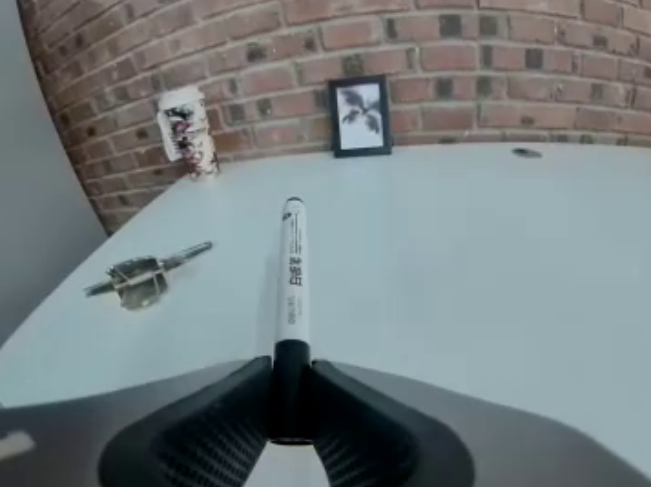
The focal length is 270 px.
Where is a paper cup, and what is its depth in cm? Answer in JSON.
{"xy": [185, 130], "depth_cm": 48.3}
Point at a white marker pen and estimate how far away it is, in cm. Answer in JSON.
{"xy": [292, 272], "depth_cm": 13.8}
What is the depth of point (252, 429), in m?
0.091
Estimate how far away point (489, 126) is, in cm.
46.6
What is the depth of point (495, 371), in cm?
14.6
